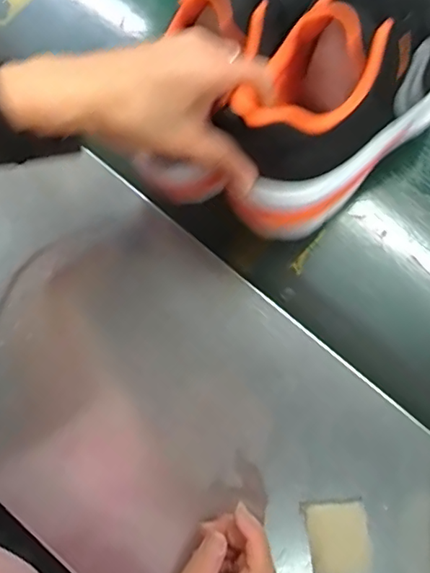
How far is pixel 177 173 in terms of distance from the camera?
416 millimetres

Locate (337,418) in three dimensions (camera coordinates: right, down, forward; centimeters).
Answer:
(10.4, 10.6, 48.2)

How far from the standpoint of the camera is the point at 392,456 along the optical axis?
1.529ft

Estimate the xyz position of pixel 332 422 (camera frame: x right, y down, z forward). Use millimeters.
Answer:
(100, 110, 483)

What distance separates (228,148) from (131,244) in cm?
22.1

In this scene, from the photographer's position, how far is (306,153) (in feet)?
1.166

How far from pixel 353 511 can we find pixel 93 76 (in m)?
0.381

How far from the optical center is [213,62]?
33.0cm

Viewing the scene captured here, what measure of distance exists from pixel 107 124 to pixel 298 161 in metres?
0.124

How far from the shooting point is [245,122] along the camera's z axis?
323 mm

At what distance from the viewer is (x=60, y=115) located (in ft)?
1.047

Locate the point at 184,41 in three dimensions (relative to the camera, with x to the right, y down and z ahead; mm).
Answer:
(-19, -154, 332)

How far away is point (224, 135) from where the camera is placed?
35.7 centimetres

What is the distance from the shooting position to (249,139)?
336mm

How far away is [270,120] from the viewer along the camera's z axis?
13.13 inches
